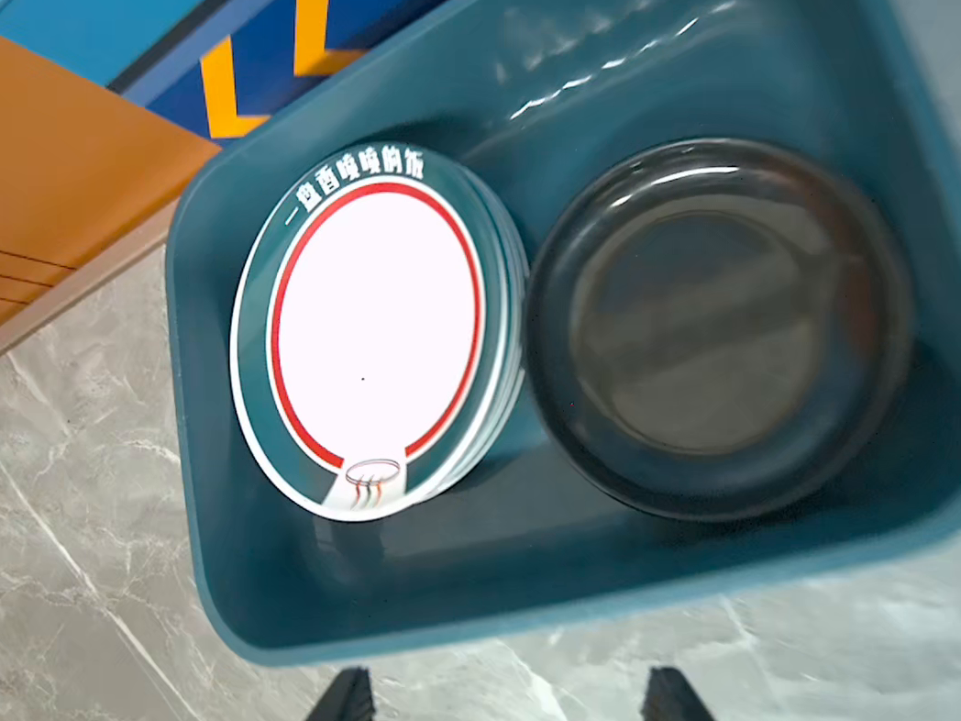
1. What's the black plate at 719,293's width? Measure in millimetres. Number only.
151
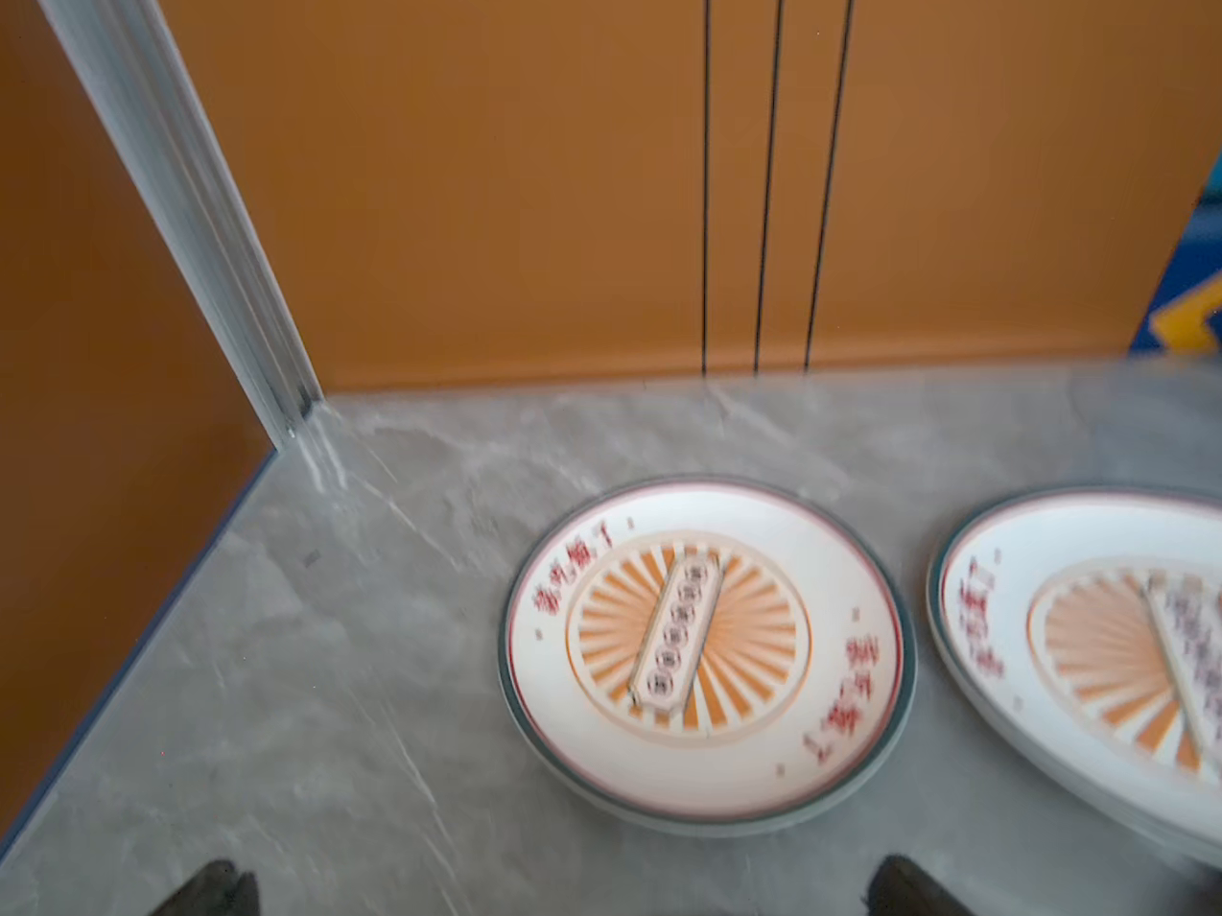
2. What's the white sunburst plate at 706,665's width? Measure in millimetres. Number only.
177
